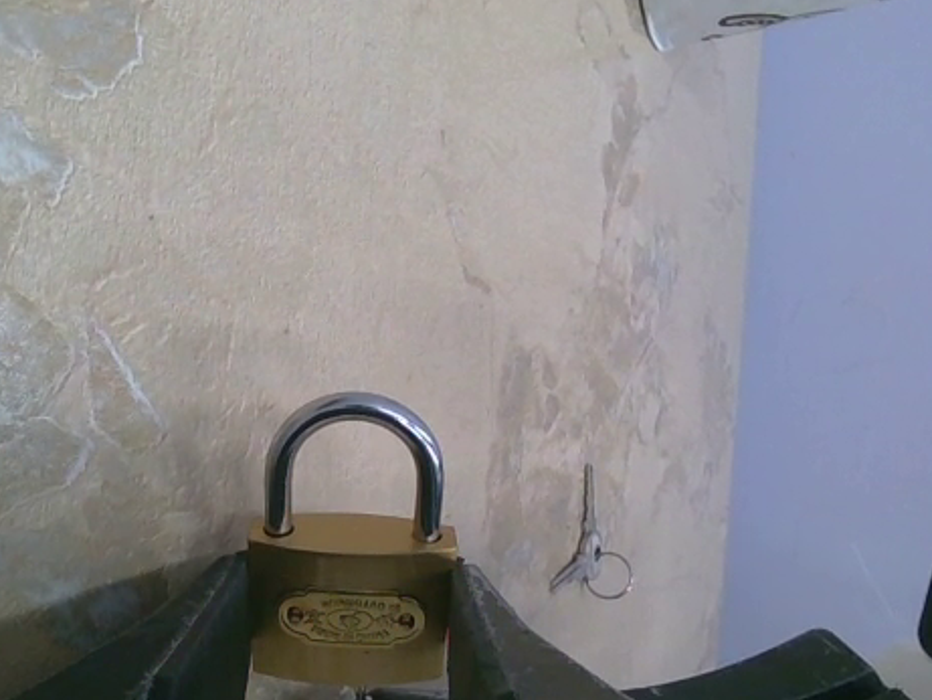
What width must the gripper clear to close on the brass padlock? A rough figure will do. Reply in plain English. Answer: I'd say 4 cm.
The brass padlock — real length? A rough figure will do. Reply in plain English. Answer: I'd say 5 cm.
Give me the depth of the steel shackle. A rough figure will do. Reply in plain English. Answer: Close to 13 cm.
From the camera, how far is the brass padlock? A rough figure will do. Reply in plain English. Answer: Depth: 14 cm.
